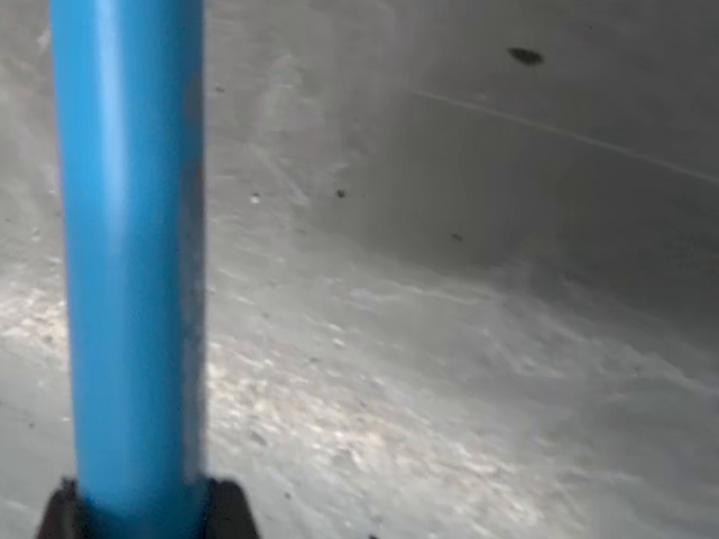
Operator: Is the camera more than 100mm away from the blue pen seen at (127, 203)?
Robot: No
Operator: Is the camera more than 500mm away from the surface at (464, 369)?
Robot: No
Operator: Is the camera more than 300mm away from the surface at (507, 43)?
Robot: No
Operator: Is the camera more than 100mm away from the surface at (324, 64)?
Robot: Yes
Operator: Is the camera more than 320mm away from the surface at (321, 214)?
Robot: No
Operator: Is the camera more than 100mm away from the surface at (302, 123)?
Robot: Yes
